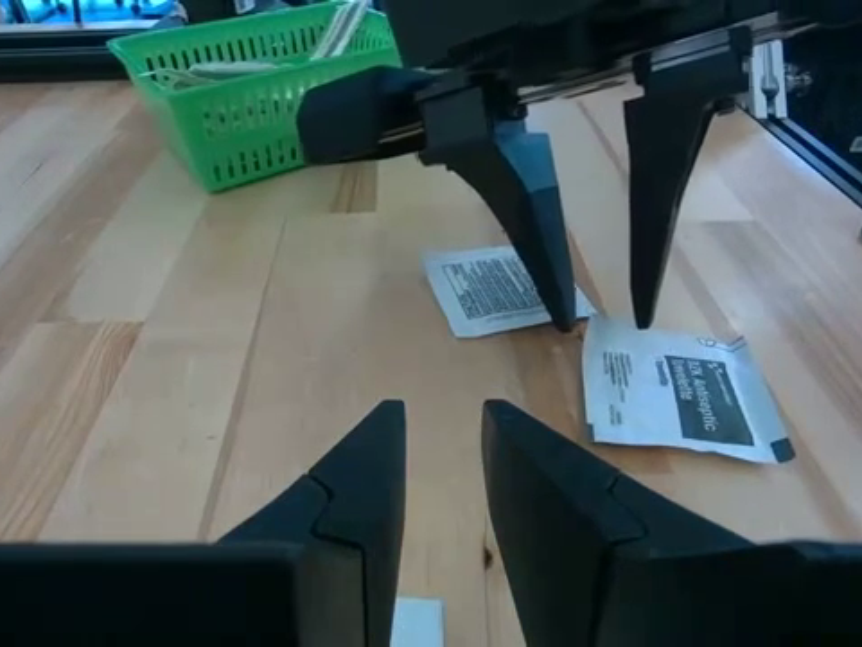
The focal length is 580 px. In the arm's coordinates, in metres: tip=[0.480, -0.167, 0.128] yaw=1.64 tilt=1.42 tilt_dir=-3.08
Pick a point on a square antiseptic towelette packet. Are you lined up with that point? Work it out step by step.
Square antiseptic towelette packet: at (674, 387)
Where the gripper would land, going straight down: (434, 624)
Offset right in the picture: about 0.083 m
Offset up in the picture: about 0.073 m
Picture right, in the arm's axes = (cos(yaw), sin(yaw)) = (cos(1.64), sin(1.64)) = (-0.069, 0.998)
Picture up, in the arm's axes = (-sin(yaw), cos(yaw)) = (-0.998, -0.069)
Move = offset right * picture right + offset up * picture up = 0.083 * (-0.069, 0.998) + 0.073 * (-0.998, -0.069) = (-0.079, 0.078) m
Goal = tip + move = (0.480, -0.167) + (-0.079, 0.078) = (0.401, -0.089) m
Distance to move = sqrt((-0.079)^2 + 0.078^2) = 0.111 m
Lined up (within 0.02 m)? 0.111 >= 0.02, so no
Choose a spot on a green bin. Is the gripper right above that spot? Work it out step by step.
Green bin: at (228, 119)
Where the gripper would land, going straight down: (434, 624)
Offset right in the picture: about -0.091 m
Offset up in the picture: about 0.211 m
Picture right, in the arm's axes = (cos(yaw), sin(yaw)) = (cos(1.64), sin(1.64)) = (-0.069, 0.998)
Picture up, in the arm's axes = (-sin(yaw), cos(yaw)) = (-0.998, -0.069)
Move = offset right * picture right + offset up * picture up = -0.091 * (-0.069, 0.998) + 0.211 * (-0.998, -0.069) = (-0.204, -0.105) m
Goal = tip + move = (0.480, -0.167) + (-0.204, -0.105) = (0.276, -0.272) m
Distance to move = sqrt((-0.204)^2 + (-0.105)^2) = 0.229 m
Lined up (within 0.02 m)? 0.229 >= 0.02, so no
